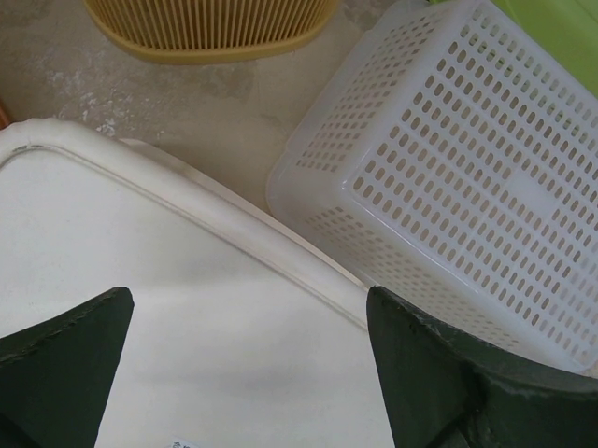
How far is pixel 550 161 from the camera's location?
33.5cm

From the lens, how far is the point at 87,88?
0.352 metres

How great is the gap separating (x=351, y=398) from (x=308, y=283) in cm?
6.8

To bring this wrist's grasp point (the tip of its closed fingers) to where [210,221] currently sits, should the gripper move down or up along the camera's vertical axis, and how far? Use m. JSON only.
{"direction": "up", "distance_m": 0.027}

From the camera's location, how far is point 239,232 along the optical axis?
19.6cm

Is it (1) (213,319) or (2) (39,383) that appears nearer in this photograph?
(2) (39,383)

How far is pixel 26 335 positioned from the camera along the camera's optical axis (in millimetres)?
90

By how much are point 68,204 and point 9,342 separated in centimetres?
10.8

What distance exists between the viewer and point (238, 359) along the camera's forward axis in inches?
7.91

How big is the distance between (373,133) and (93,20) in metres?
0.267

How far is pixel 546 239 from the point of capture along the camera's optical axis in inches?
13.23

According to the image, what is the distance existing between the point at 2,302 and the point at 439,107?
306mm

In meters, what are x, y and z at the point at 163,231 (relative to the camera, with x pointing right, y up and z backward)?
(-0.065, -0.004, -0.189)

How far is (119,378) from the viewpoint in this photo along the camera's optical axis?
19.0cm

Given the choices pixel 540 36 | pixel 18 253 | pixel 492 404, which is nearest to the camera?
pixel 492 404

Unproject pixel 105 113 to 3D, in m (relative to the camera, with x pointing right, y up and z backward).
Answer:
(-0.178, 0.102, -0.356)

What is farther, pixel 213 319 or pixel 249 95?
pixel 249 95

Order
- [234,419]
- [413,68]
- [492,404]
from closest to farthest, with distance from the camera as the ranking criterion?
[492,404], [234,419], [413,68]

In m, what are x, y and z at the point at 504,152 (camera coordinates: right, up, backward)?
(0.160, 0.056, -0.326)

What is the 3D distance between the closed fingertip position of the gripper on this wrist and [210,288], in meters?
0.055

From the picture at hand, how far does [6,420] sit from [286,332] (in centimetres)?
14.3

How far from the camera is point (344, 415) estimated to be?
0.705ft

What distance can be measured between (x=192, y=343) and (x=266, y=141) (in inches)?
9.42

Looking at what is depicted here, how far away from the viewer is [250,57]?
1.228ft

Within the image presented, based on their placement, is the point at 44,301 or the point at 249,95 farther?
the point at 249,95

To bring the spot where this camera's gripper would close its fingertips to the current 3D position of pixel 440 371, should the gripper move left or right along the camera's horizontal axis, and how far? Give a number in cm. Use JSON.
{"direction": "right", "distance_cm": 4.9}

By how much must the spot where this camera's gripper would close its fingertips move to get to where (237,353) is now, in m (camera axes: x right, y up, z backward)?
(-0.013, -0.040, -0.053)
